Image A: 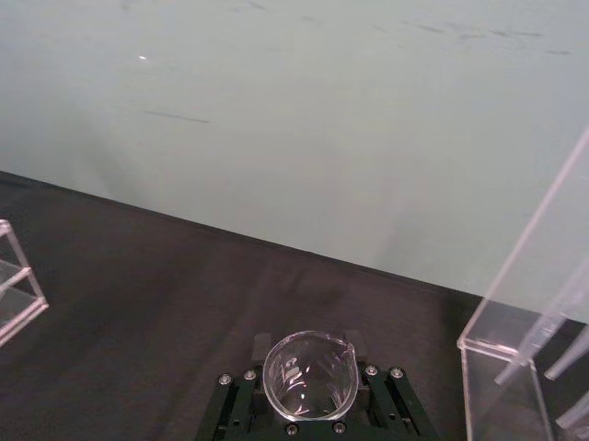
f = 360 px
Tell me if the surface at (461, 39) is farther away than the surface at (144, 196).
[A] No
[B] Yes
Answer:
A
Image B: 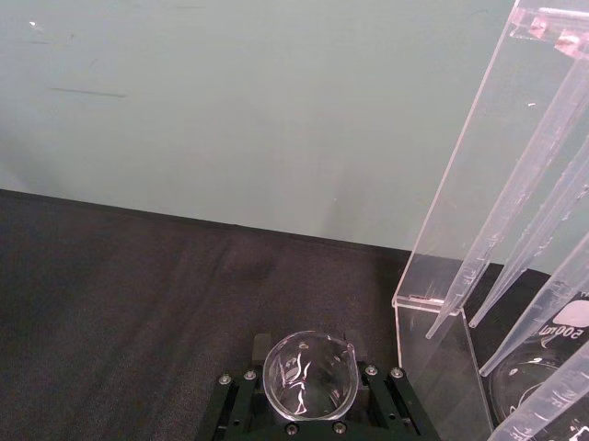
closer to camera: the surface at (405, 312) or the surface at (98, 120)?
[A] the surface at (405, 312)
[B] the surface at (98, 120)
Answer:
A
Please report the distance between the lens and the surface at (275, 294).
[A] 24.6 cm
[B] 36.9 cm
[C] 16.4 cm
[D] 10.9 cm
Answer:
A
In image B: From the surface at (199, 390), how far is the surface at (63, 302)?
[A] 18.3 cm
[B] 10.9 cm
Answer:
B
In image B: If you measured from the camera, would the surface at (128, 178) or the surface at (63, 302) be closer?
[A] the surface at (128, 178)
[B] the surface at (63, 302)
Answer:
B
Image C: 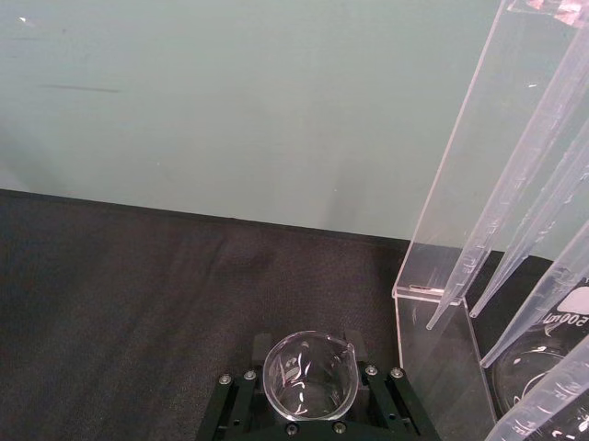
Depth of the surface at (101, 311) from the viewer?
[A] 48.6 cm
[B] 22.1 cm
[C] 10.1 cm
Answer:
B
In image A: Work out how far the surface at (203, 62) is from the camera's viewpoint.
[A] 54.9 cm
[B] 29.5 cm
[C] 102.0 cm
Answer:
A
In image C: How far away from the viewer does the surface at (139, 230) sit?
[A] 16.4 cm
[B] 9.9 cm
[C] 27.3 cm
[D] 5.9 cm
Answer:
C
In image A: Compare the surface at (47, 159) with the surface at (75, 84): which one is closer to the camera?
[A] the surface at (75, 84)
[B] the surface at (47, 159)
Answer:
A
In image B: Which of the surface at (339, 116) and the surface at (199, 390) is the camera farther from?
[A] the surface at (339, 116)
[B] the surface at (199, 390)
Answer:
A
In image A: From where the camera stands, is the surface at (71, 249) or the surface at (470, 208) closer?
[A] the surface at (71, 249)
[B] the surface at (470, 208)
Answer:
A
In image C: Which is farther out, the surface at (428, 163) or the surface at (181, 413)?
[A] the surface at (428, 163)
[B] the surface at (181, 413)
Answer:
A
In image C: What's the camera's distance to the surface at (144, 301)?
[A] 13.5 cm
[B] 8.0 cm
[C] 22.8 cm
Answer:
C
